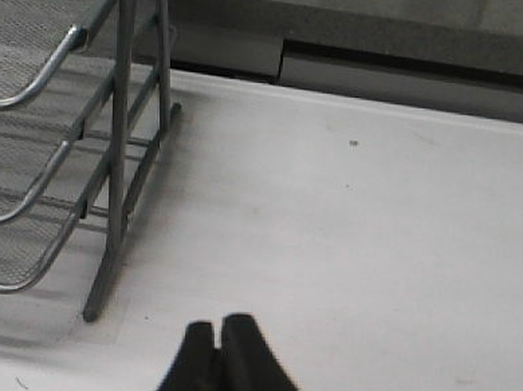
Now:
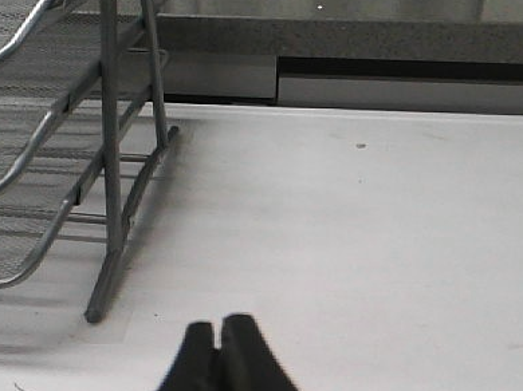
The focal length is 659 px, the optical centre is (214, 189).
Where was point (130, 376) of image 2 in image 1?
[121, 380]
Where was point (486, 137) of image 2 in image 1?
[473, 144]
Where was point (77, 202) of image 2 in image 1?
[83, 215]
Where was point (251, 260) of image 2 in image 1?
[238, 265]
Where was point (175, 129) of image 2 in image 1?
[177, 106]
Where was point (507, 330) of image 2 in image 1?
[459, 362]
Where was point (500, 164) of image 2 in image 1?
[482, 177]
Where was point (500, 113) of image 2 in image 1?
[491, 116]
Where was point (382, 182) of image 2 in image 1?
[369, 188]
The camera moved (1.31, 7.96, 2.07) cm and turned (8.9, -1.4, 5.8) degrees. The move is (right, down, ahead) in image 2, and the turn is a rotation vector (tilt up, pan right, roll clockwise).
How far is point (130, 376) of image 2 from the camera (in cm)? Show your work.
Same point in image 1: (121, 380)
Lens distortion: small
Without the rotation = (121, 380) rotated by (-8.9, 1.4, -5.8) degrees = (158, 505)
Disparity in y = 505 - 376 = 129 px
Pixels from centre = 505 - 189 = 316 px
Depth = (focal length * move down - pixels from centre * move ahead) / disparity = (659 * 7.96 - 316 * 2.07) / 129 = (5245.64 - 654.12) / 129 = 4591.52 / 129 = 35.6 cm
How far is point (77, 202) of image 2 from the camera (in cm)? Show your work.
Same point in image 1: (83, 215)
Lens distortion: small
Without the rotation = (83, 215) rotated by (-8.9, 1.4, -5.8) degrees = (106, 331)
Disparity in y = 331 - 202 = 129 px
Pixels from centre = 331 - 189 = 142 px
Depth = (focal length * move down - pixels from centre * move ahead) / disparity = (659 * 7.96 - 142 * 2.07) / 129 = (5245.64 - 293.94) / 129 = 4951.7 / 129 = 38.4 cm
